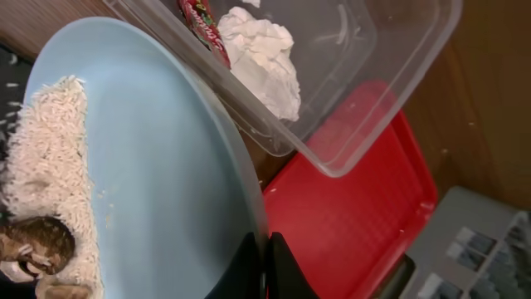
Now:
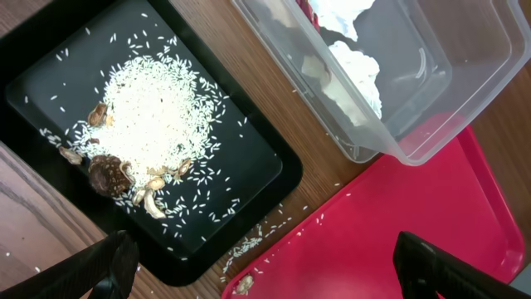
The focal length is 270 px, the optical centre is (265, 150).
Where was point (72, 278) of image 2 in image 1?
on the gripper
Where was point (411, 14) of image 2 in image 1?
out of view
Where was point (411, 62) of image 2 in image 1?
[330, 22]
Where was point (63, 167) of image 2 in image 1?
out of view
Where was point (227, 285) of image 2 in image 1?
out of view
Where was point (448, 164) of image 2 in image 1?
hidden
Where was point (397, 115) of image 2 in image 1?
[319, 92]
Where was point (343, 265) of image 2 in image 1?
hidden
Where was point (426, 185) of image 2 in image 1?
hidden
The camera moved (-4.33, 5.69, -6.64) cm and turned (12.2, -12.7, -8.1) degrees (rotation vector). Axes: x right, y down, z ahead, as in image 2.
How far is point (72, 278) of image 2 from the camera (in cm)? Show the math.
Match in image 1: it moves with the camera, so can't triangulate
Estimated depth ≈ 6.6 cm
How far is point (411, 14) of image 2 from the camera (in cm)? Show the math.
Match in image 1: out of view, so can't triangulate
Estimated depth ≈ 33.9 cm
